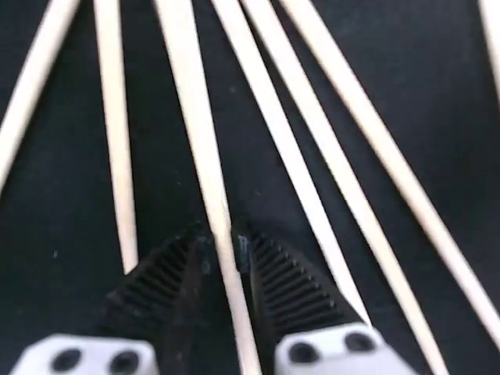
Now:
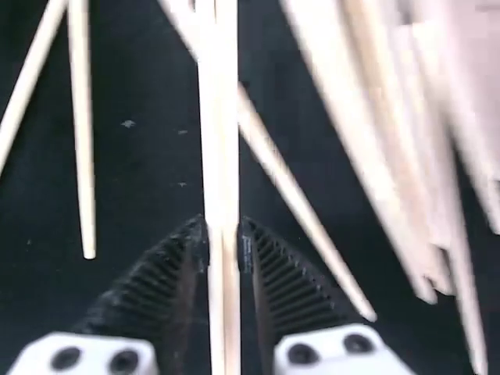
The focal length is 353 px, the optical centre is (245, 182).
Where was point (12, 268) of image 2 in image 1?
[33, 282]
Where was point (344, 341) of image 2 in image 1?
on the gripper
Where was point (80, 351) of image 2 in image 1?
on the gripper
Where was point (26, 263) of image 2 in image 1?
[51, 278]
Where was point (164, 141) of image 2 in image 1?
[250, 136]
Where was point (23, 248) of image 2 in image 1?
[47, 259]
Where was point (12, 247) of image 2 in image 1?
[34, 257]
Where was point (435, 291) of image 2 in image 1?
out of view
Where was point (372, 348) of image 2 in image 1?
on the gripper
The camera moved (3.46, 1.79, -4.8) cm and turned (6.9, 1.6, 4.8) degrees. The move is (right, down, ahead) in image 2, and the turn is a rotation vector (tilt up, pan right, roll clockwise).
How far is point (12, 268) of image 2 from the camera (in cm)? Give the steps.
Match in image 1: (33, 282)
Lens distortion: small
Corrected for the turn = (33, 282) rotated by (-6.9, -1.6, -4.8) degrees = (21, 351)
Shift in y = 351 - 268 = 83 px
Pixels from centre = 351 - 182 = 169 px
Depth = (focal length * move down - pixels from centre * move ahead) / shift = (353 * 1.79 - 169 * (-4.8)) / 83 = (631.87 - (-811.2)) / 83 = 1443.07 / 83 = 17.4 cm
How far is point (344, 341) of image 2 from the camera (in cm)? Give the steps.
Match in image 1: it moves with the camera, so can't triangulate
Depth by eye: about 7.9 cm
